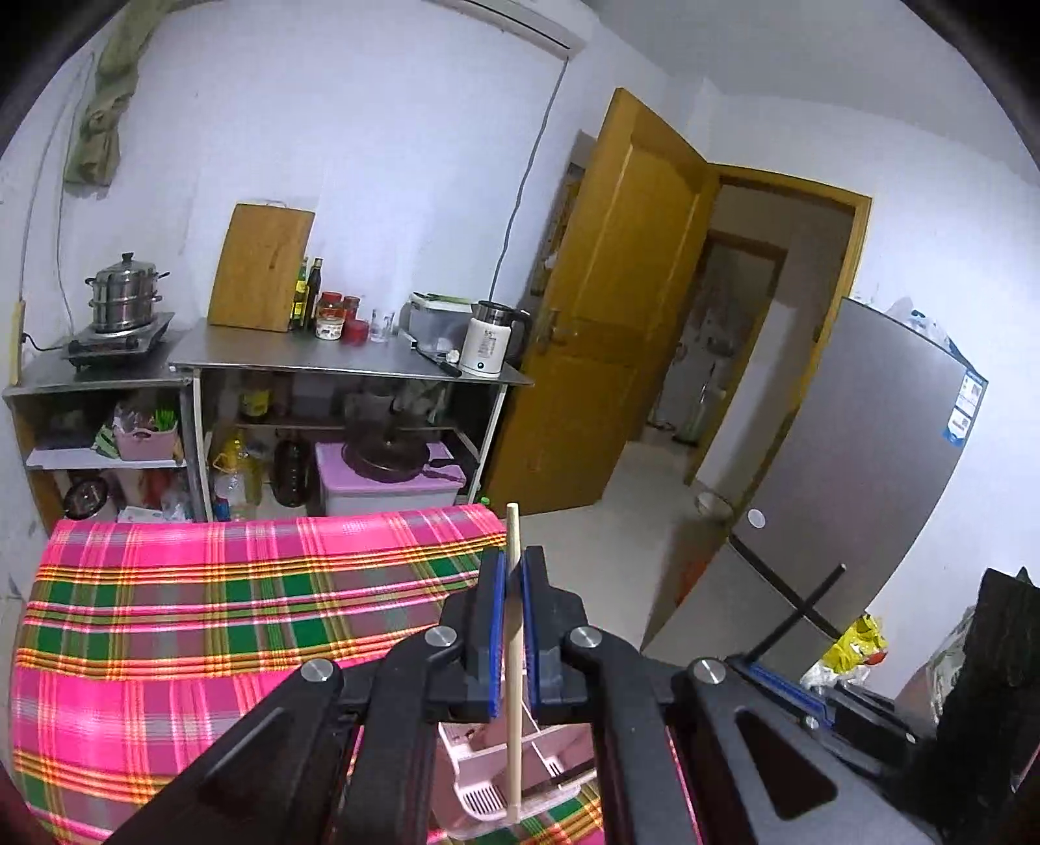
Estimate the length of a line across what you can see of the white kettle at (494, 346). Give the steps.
True span: about 24.2 cm
Edge pixels: (487, 376), (505, 305)
Apparent span = sqrt((505 - 487)^2 + (376 - 305)^2) = 73 px
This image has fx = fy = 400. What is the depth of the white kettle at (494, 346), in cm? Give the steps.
Depth = focal length * true span / apparent span = 400 * 24.2 / 73 = 132.6 cm
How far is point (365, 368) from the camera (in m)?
1.096
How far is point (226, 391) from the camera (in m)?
1.107
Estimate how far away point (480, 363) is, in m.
1.283
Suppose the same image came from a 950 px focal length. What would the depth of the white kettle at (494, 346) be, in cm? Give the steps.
Depth = focal length * true span / apparent span = 950 * 24.2 / 73 = 314.9 cm
